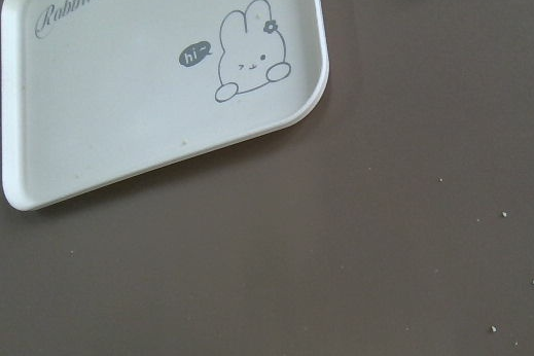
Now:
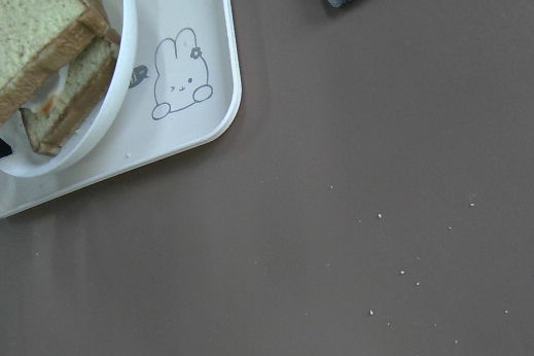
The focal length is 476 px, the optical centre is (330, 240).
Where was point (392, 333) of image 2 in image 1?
[521, 355]
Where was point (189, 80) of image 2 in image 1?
[262, 57]
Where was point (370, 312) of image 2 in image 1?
[492, 328]
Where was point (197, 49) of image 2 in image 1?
[271, 23]
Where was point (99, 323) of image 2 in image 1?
[146, 331]
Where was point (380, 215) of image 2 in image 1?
[505, 214]
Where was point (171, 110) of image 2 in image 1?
[239, 91]
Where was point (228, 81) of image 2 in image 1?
[314, 57]
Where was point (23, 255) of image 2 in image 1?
[55, 252]
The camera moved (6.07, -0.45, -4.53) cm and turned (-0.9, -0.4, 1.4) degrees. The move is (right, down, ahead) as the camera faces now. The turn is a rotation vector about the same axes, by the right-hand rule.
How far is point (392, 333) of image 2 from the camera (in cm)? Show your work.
Match in image 1: (521, 355)
Lens distortion: small
Without the rotation = (521, 355) rotated by (0.9, 0.4, -1.4) degrees = (527, 343)
Parallax in x = 527 - 392 = 135 px
Pixels from centre = 527 - 330 = 197 px
Depth = (focal length * move right - pixels from centre * move ahead) / parallax = (476 * 6.07 - 197 * (-4.53)) / 135 = (2889.32 - (-892.41)) / 135 = 3781.73 / 135 = 28.0 cm
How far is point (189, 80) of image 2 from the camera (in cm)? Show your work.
Match in image 1: (262, 57)
Lens distortion: small
Without the rotation = (262, 57) rotated by (0.9, 0.4, -1.4) degrees = (260, 50)
Parallax in x = 260 - 189 = 71 px
Pixels from centre = 260 - 330 = -70 px
Depth = (focal length * move right - pixels from centre * move ahead) / parallax = (476 * 6.07 - (-70) * (-4.53)) / 71 = (2889.32 - 317.1) / 71 = 2572.22 / 71 = 36.2 cm
